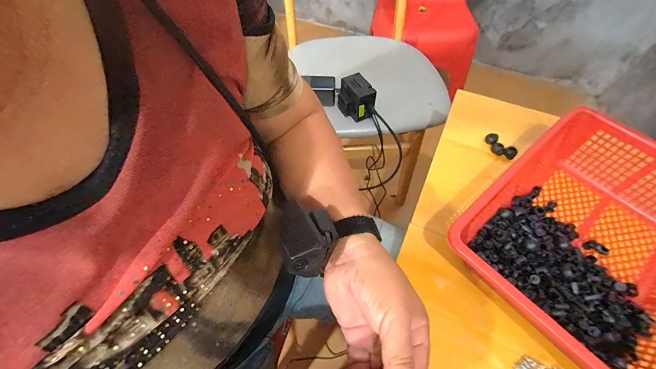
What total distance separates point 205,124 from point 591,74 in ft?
5.392

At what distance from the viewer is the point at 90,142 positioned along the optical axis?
0.146 meters

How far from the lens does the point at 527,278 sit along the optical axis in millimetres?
299

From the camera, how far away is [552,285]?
0.292 meters

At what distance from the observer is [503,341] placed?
0.292 m

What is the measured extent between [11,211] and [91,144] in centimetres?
4.4

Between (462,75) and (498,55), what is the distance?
1.248ft

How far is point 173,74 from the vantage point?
6.42 inches

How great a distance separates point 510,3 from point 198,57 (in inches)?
54.69

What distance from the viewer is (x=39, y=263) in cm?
13.3

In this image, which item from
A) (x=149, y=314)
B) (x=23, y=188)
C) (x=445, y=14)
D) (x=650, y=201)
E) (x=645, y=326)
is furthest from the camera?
(x=445, y=14)

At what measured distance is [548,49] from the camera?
1.201 meters

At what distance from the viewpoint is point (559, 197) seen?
15.06 inches

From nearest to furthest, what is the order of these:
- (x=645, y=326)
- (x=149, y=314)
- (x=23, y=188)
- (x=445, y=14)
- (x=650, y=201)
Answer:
(x=23, y=188) < (x=149, y=314) < (x=645, y=326) < (x=650, y=201) < (x=445, y=14)

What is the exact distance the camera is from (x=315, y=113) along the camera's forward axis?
321 mm

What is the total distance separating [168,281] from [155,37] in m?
0.153

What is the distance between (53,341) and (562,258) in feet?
1.444

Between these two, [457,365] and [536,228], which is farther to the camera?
[536,228]

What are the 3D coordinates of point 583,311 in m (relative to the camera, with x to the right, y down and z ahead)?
(0.263, 0.131, 0.284)

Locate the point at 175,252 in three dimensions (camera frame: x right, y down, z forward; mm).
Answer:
(-105, 46, 190)

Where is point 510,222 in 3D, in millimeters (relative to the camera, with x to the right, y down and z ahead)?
(222, 47, 334)

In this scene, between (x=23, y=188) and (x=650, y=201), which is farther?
(x=650, y=201)

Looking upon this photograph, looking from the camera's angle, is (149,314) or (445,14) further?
(445,14)
